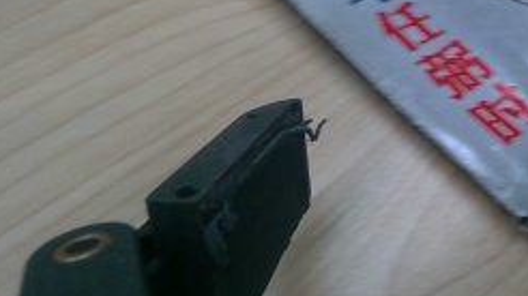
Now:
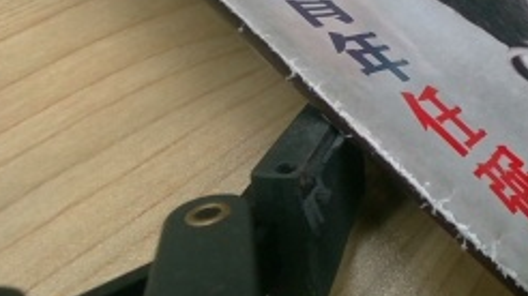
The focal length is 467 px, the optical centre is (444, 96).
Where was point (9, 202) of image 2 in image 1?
[64, 122]
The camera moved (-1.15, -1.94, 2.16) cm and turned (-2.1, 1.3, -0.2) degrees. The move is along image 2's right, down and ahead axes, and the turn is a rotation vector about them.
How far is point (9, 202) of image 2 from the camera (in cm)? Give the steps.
In image 1: (64, 122)
Lens distortion: too large to triangulate
Depth: about 9.3 cm
